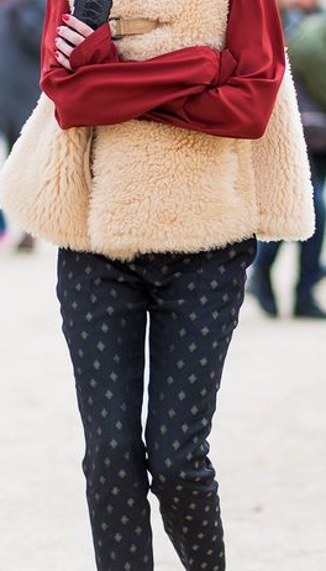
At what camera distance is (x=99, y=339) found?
5.86 meters

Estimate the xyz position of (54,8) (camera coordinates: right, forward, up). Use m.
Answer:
(-0.20, 5.94, 0.52)

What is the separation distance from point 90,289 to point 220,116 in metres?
0.46

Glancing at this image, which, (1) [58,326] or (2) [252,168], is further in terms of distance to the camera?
(1) [58,326]

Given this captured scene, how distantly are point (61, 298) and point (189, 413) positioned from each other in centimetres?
37

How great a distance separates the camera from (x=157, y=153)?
5840 millimetres

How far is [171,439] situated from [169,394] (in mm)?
94

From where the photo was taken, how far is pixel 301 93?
1519 cm

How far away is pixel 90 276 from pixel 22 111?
13.3 metres

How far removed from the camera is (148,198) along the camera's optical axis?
19.1 ft

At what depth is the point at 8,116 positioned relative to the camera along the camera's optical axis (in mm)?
19268

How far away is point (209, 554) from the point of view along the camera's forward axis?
6025 mm

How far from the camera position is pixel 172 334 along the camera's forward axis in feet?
19.3

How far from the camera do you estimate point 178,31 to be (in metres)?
5.82

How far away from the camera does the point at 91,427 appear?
5896 mm

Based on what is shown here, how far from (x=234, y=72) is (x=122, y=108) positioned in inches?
10.7

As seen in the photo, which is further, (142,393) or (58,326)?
(58,326)

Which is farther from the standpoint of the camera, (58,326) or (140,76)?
(58,326)

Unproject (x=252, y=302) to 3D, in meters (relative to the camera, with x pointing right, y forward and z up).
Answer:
(0.46, 16.33, -0.09)

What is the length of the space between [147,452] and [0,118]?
13624mm

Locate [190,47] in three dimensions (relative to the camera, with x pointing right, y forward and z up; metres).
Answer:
(0.05, 5.78, 0.44)
